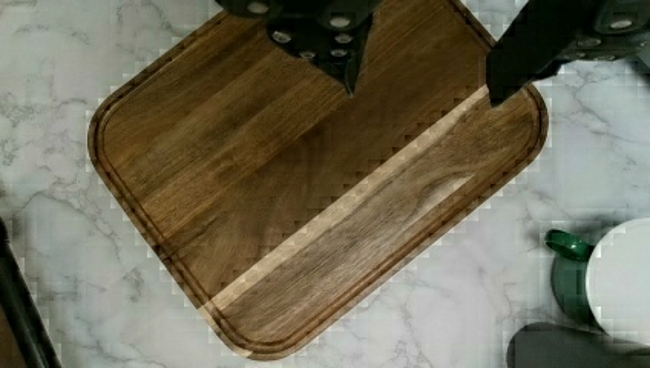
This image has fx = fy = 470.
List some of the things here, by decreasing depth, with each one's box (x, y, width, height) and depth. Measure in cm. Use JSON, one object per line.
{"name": "wooden cutting board", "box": [89, 0, 458, 360], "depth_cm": 46.1}
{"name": "green mug", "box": [544, 230, 54, 97], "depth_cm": 42.3}
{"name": "black plastic part", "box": [0, 219, 61, 149], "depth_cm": 38.2}

